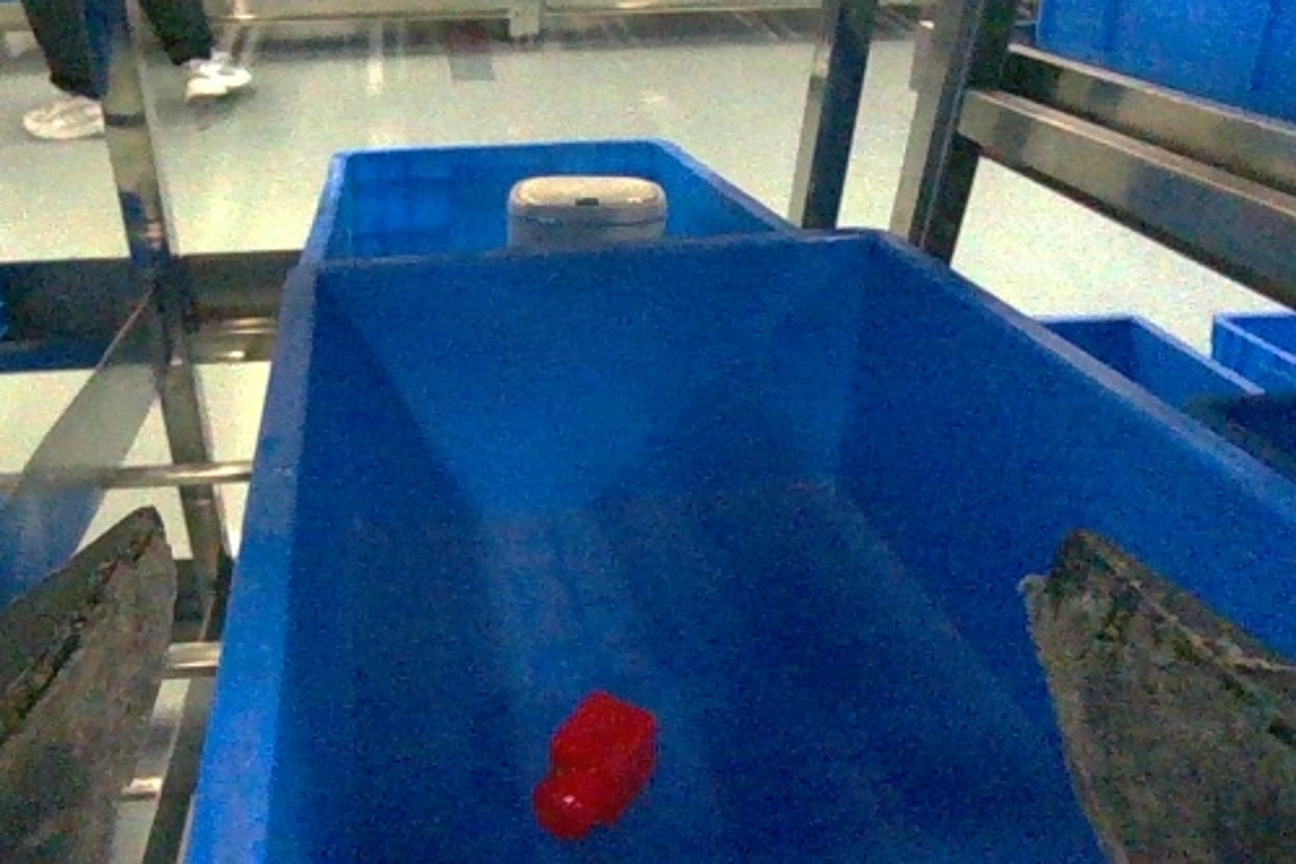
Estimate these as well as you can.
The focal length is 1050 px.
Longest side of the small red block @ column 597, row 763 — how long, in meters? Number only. 0.06
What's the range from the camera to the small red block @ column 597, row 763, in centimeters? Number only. 42
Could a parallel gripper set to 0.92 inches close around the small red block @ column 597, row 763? no
